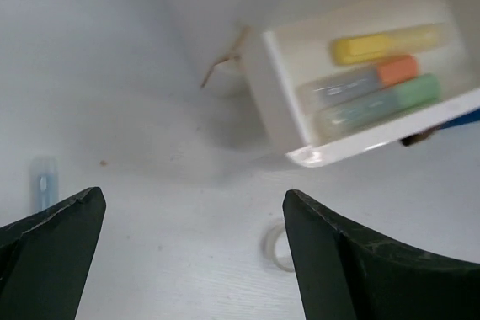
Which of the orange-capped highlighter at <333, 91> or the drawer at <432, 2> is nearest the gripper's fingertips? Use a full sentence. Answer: For the orange-capped highlighter at <333, 91> versus the drawer at <432, 2>, the item nearer the tool tip is the orange-capped highlighter.
